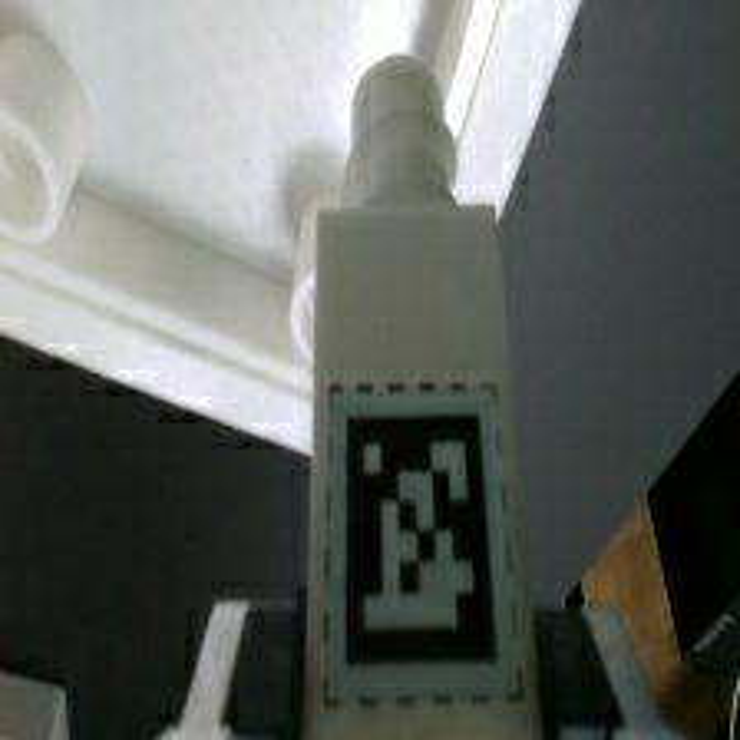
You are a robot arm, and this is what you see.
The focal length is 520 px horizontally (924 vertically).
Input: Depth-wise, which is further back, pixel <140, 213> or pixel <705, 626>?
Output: Pixel <705, 626>
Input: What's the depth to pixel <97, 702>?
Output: 43.6 centimeters
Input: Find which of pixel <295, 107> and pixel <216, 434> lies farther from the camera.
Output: Pixel <216, 434>
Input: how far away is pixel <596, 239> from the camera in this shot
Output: 22.5 centimeters
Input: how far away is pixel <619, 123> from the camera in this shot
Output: 20.2 centimeters
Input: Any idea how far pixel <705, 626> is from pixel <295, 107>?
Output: 104.8 centimeters
